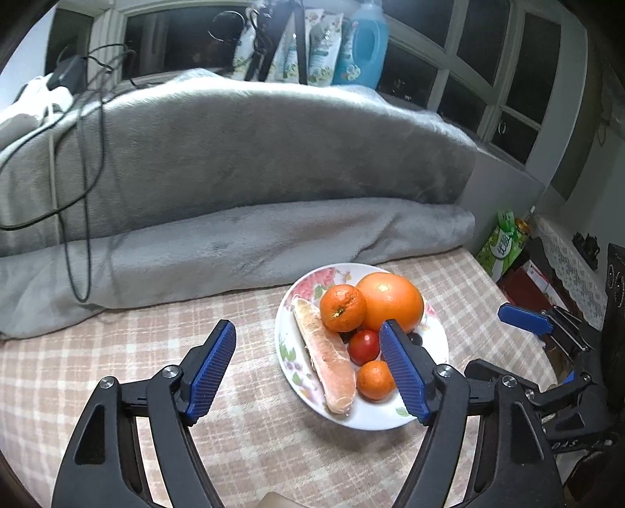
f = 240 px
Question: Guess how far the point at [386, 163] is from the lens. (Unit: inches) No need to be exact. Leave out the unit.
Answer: 11

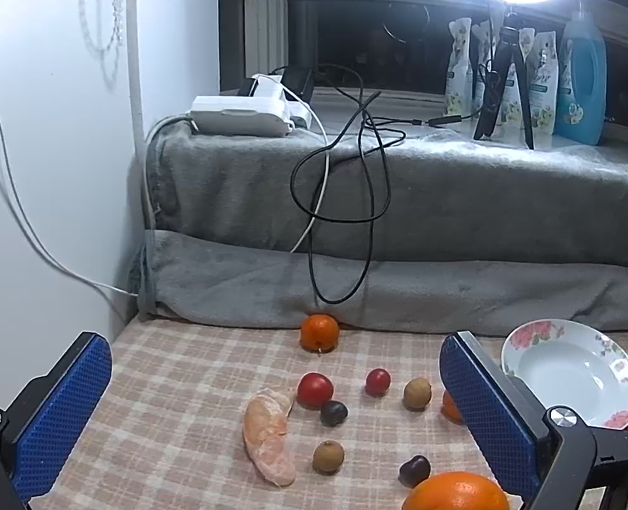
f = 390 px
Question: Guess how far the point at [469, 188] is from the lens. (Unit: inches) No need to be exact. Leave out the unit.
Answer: 17

